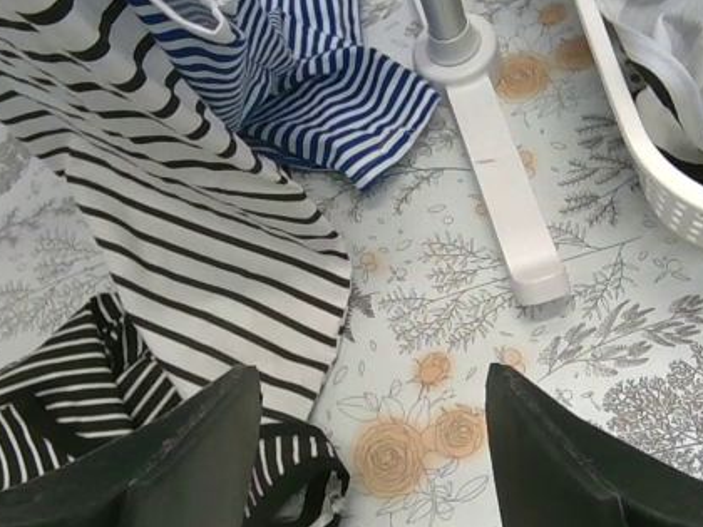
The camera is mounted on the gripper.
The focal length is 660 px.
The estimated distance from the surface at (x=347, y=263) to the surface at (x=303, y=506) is 14.1cm.
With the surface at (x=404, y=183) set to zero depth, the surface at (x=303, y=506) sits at -8.1cm.
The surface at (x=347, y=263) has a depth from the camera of 39.6cm.
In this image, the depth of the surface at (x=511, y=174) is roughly 39.4cm.
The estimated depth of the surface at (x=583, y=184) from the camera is 39.9cm.
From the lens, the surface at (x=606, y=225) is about 38.5cm away.
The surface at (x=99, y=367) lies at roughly 39.1cm from the camera.
